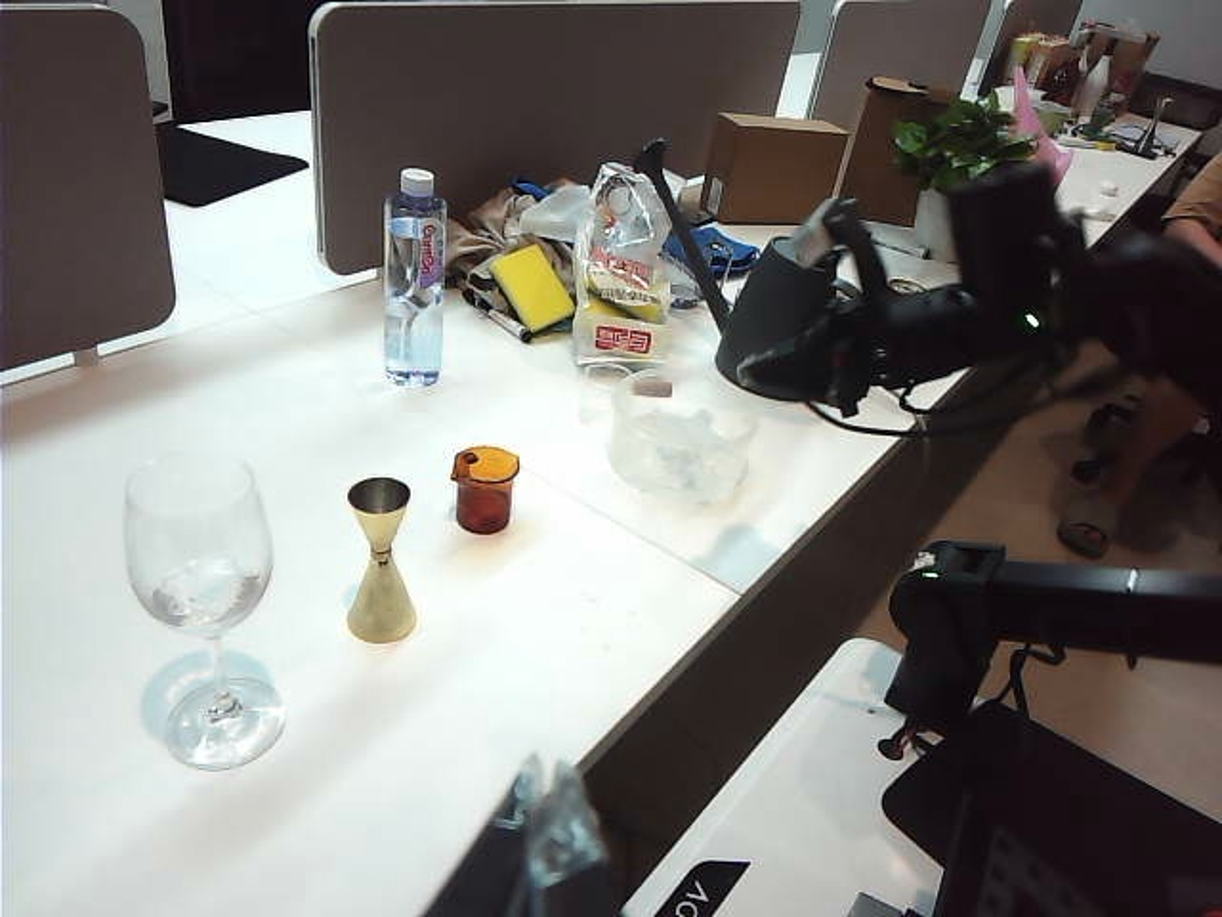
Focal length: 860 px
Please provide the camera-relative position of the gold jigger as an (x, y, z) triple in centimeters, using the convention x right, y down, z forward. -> (-19.0, 11.9, 66.4)
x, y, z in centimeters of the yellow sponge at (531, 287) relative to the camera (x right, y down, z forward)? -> (-12.4, -22.4, 112.2)
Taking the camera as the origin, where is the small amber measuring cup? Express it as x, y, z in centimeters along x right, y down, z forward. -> (-12.5, 0.7, 76.4)
